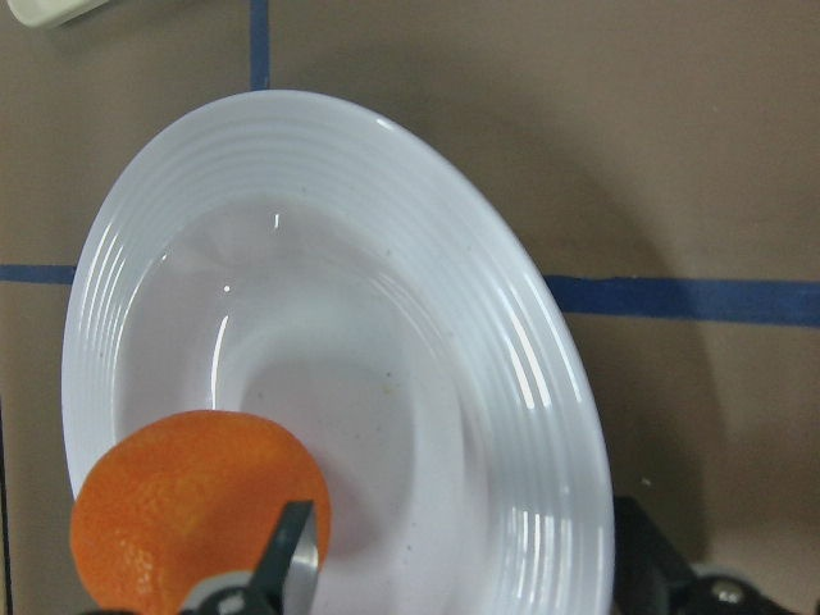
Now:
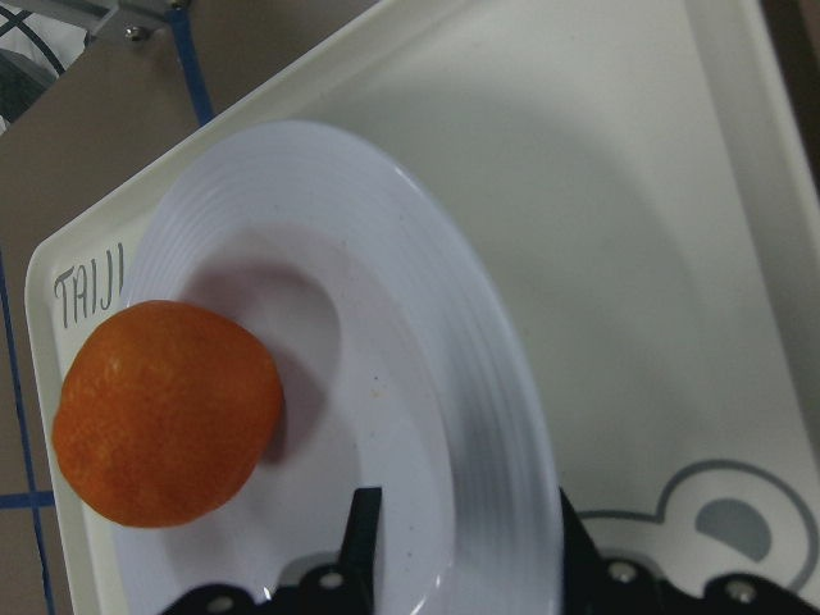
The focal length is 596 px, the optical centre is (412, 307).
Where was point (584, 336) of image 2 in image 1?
out of view
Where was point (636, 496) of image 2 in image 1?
out of view
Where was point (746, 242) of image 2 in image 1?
out of view
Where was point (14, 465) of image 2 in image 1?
out of view
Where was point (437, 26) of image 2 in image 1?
out of view
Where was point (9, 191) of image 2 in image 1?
out of view
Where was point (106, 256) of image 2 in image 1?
out of view
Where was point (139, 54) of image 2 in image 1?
out of view
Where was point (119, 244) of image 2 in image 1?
out of view
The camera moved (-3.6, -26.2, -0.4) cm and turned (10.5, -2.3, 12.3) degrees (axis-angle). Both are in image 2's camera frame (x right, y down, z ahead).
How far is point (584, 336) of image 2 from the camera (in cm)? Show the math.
Match in image 1: out of view, so can't triangulate
Estimated depth ~ 16.7 cm
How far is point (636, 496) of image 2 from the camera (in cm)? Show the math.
Match in image 1: out of view, so can't triangulate
Estimated depth ~ 16.1 cm
